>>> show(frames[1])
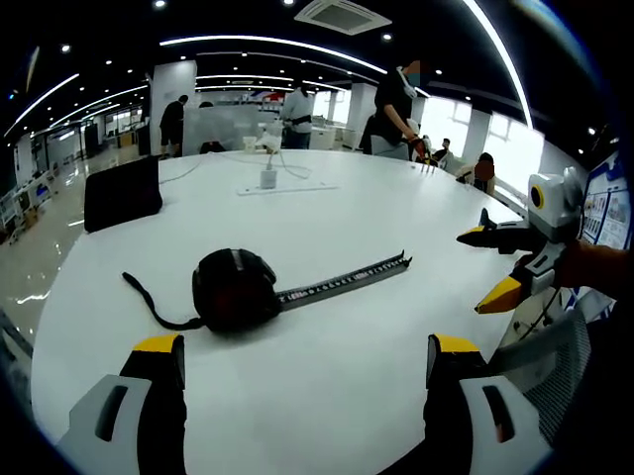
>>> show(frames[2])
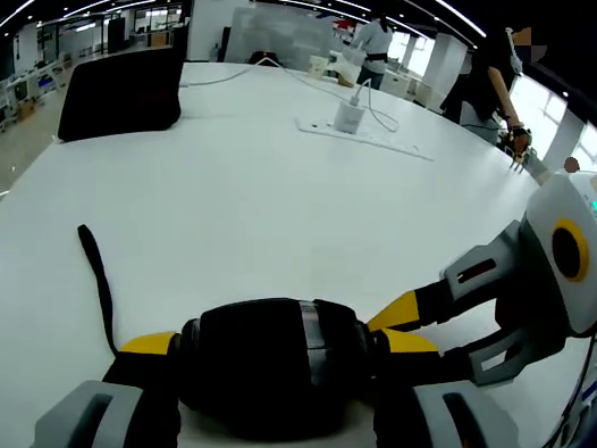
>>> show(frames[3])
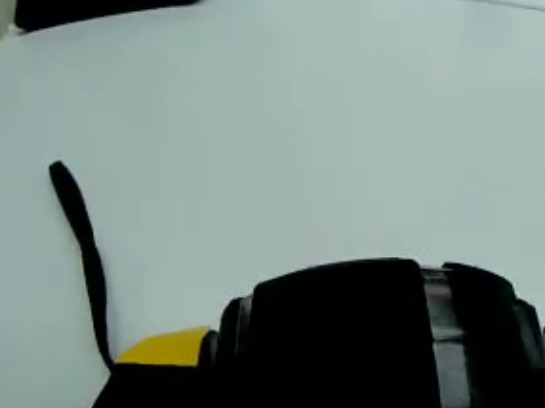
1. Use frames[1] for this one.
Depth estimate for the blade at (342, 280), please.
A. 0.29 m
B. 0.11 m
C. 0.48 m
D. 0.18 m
A.
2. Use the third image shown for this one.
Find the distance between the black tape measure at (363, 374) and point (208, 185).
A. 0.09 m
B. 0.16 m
B.
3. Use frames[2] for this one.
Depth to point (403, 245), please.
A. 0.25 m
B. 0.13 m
A.
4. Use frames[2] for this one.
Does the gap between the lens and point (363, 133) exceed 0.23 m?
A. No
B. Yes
B.
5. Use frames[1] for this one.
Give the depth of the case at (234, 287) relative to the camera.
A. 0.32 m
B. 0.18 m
B.
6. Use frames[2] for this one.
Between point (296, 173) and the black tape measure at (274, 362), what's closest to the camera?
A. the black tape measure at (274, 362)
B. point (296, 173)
A.
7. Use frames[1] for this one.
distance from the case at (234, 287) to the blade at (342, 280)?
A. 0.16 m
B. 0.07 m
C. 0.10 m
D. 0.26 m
A.
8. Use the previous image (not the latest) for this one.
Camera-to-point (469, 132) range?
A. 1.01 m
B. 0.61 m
A.
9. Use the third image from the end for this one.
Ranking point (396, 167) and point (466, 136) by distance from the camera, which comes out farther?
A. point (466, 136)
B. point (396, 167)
A.
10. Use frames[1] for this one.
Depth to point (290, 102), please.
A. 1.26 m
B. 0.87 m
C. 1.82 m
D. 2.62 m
D.
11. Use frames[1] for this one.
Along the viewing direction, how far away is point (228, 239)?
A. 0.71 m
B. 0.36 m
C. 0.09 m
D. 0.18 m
B.
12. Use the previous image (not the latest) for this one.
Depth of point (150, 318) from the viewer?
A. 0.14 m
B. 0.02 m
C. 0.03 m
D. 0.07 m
A.
